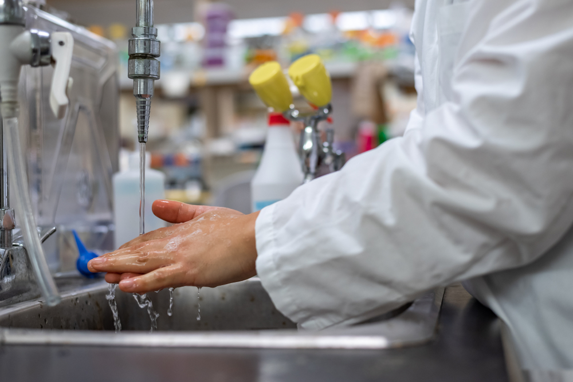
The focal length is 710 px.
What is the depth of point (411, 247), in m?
0.69
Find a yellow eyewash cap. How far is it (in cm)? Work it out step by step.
Position in the image: (311, 79)
Endpoints: (300, 58), (326, 105)
Apparent size = sqrt((326 - 300)^2 + (105 - 58)^2) = 54 px
True size ≈ 7.6 cm
Depth = focal length * true size / apparent size = 710 * 7.6 / 54 = 99.9 cm
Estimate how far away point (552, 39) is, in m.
0.67
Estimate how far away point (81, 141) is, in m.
1.14
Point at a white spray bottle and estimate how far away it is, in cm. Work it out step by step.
Position in the image: (276, 165)
Endpoints: (269, 204), (285, 118)
Apparent size = sqrt((285 - 269)^2 + (204 - 118)^2) = 87 px
True size ≈ 13.8 cm
Depth = focal length * true size / apparent size = 710 * 13.8 / 87 = 112.6 cm
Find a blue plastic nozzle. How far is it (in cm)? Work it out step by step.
Position in the image: (83, 258)
Endpoints: (74, 229), (89, 278)
Apparent size = sqrt((89 - 74)^2 + (278 - 229)^2) = 51 px
True size ≈ 7.1 cm
Depth = focal length * true size / apparent size = 710 * 7.1 / 51 = 98.8 cm
